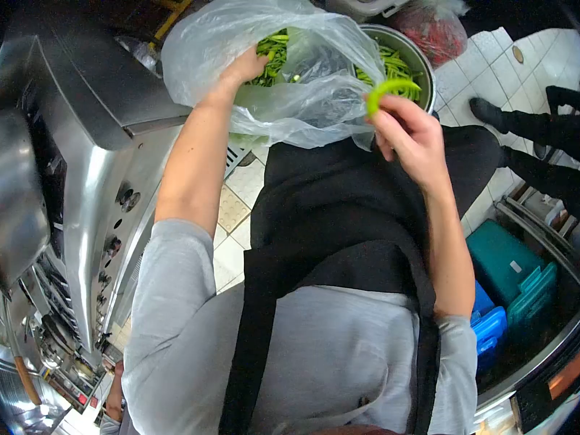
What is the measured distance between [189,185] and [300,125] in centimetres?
17.3

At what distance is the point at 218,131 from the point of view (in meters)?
0.281

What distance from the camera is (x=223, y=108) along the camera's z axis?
0.292m

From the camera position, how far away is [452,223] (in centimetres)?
24.0

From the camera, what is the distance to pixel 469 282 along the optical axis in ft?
0.800

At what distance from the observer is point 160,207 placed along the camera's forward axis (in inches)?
9.15

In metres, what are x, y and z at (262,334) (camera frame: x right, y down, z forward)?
(-0.021, 0.088, 0.149)

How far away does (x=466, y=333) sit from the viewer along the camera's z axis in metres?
0.209

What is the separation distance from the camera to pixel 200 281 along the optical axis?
0.694 ft

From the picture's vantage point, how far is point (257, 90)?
15.02 inches

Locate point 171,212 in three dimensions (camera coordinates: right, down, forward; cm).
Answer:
(-13.6, -0.6, 23.1)

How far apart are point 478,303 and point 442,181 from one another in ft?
2.516

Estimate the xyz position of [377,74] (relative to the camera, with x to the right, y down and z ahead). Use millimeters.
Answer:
(135, -220, 272)

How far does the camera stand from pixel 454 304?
0.249 meters

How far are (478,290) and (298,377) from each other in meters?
0.946
